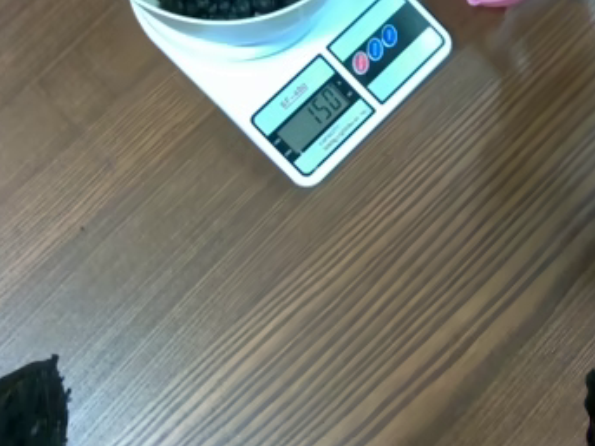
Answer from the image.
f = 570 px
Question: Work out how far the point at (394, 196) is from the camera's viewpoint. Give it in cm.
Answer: 39.0 cm.

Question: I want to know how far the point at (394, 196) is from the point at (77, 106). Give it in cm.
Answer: 23.1 cm.

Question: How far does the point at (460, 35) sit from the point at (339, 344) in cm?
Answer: 23.9 cm.

